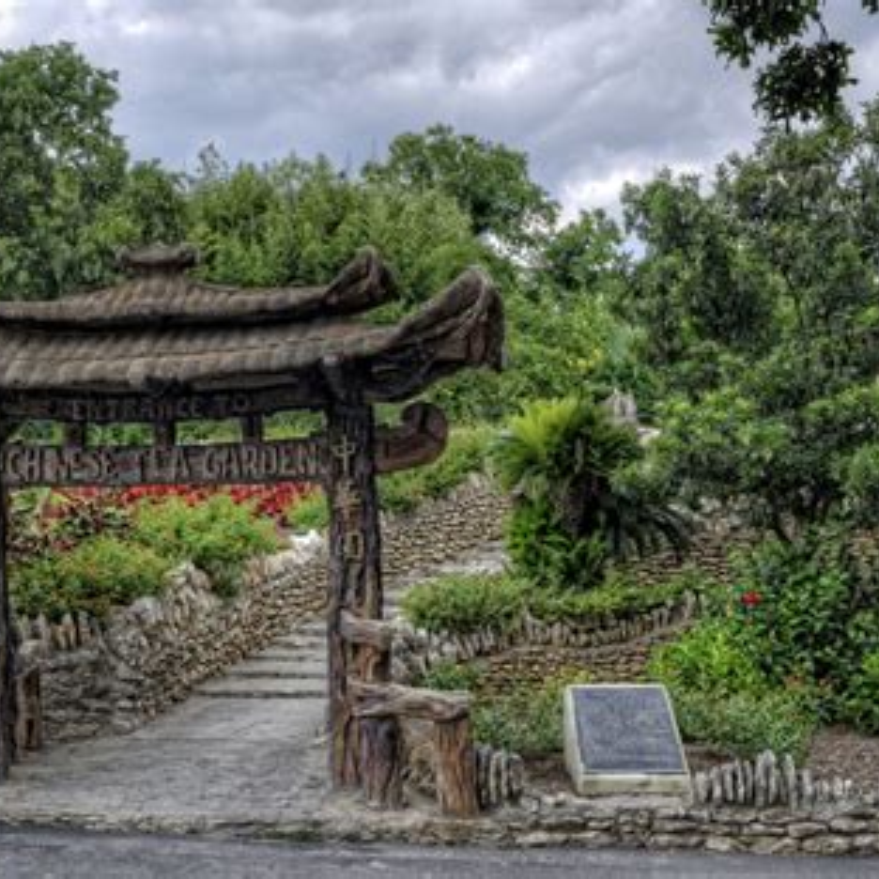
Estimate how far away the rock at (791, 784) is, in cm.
835.2
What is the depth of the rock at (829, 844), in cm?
816.4
